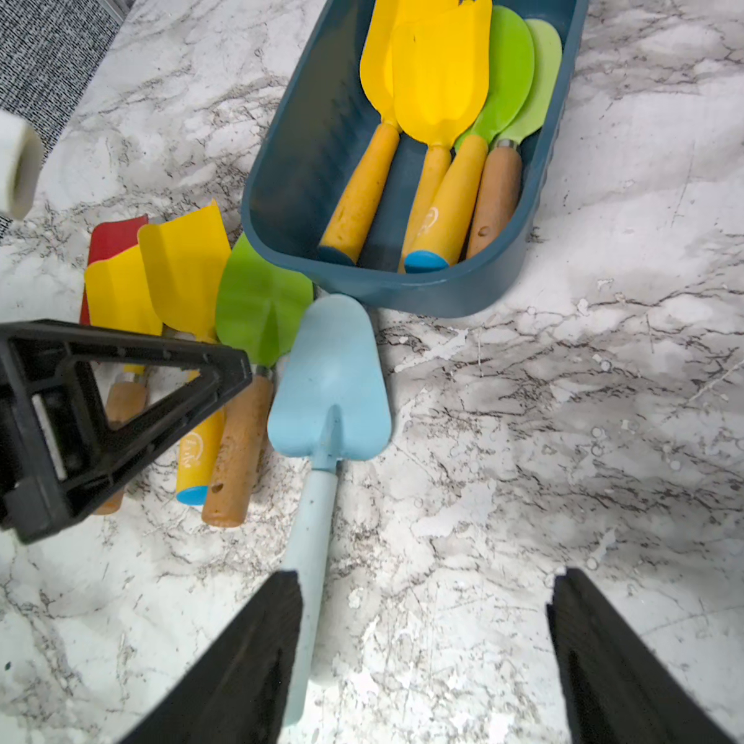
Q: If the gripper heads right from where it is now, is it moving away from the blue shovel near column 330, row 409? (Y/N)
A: Y.
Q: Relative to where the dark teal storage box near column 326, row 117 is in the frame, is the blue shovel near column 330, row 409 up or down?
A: Down.
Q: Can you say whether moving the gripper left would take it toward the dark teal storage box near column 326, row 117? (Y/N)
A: Y.
